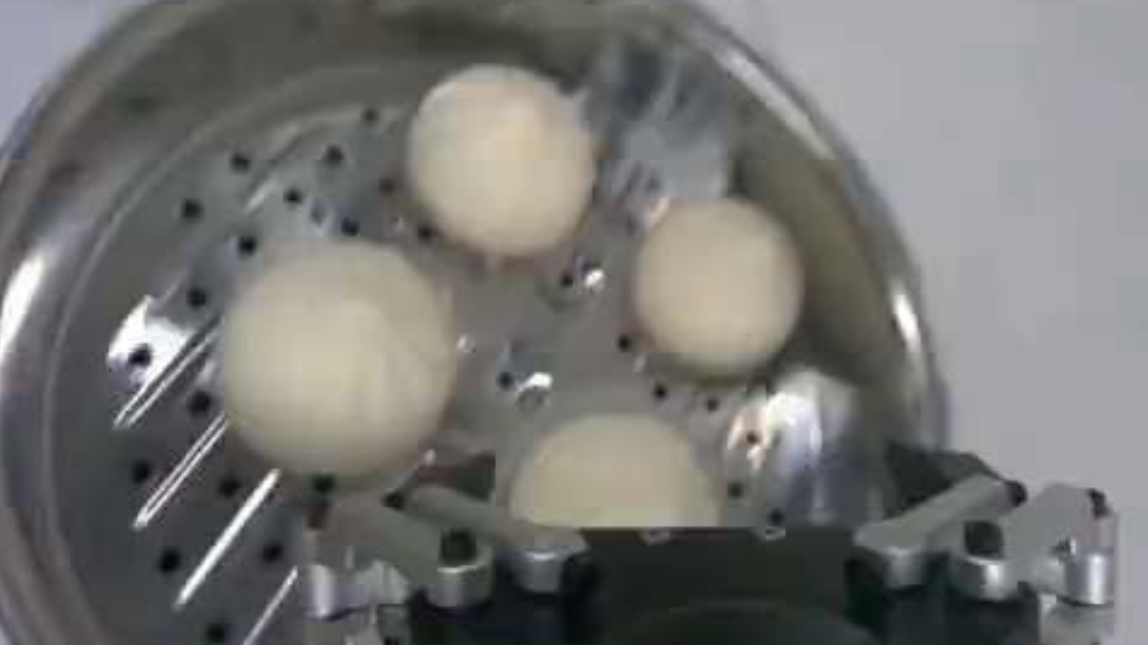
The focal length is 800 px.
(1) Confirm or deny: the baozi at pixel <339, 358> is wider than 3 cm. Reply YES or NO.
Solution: YES
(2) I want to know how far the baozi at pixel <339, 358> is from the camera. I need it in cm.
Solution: 24.0 cm
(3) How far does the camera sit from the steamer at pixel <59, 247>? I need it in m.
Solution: 0.237 m
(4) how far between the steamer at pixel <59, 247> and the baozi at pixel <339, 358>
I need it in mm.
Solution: 90 mm
